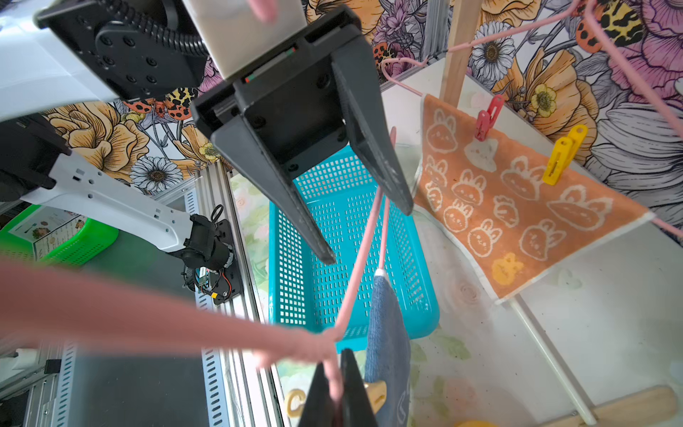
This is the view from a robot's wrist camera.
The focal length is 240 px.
Looking through the camera, the surface at (522,242) is about 347 millimeters away.
The green basket located at (76,241) lies at roughly 610 millimeters from the camera.
Between the surface at (575,293) and the orange towel located at (518,211), the greater distance from the camera belongs to the surface at (575,293).
In this image, the depth of the surface at (596,122) is roughly 433 millimeters.
Taking depth into account, the green basket located at (76,241) and the surface at (575,293) are 1084 millimeters apart.
From the viewpoint of this photo, the surface at (577,80) is 431 millimeters away.
The surface at (157,279) sits 602 millimeters from the camera.
In this image, the depth of the surface at (515,74) is roughly 529 millimeters.
